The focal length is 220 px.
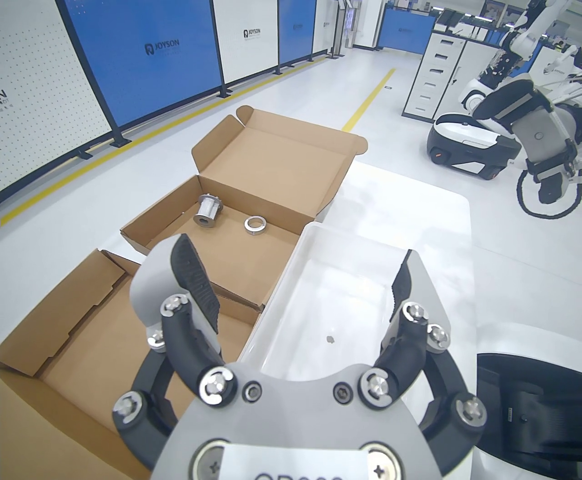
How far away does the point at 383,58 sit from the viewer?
3.504m

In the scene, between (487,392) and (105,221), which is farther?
(105,221)

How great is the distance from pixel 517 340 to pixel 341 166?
77.8 centimetres

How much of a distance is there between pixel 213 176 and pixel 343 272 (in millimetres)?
360

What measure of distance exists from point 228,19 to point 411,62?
3.185 metres

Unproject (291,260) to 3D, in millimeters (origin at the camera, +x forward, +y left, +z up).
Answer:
(350, -8, -30)

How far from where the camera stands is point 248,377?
6.7cm

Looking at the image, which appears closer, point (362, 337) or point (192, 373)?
point (192, 373)

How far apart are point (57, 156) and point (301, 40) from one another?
318.4cm

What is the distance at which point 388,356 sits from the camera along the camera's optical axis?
0.238ft

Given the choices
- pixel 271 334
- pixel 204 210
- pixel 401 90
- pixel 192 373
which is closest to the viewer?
pixel 192 373

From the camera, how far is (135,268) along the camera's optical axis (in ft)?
1.266

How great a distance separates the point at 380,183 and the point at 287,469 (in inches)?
26.89

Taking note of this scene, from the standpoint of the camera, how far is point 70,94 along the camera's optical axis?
1241 mm

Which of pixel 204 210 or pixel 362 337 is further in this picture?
pixel 204 210

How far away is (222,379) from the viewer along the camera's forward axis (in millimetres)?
64

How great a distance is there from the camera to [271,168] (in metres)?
0.512

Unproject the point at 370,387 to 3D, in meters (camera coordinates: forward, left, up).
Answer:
(0.061, -0.024, -0.042)

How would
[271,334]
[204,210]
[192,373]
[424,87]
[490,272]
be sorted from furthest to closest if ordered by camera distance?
[424,87] > [490,272] > [204,210] > [271,334] > [192,373]

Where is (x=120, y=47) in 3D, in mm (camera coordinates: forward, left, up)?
(1370, 1154, 1351)

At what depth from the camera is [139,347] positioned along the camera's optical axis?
12.91 inches

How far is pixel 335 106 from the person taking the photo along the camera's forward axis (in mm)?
2140

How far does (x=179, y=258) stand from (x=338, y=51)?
4.773 metres
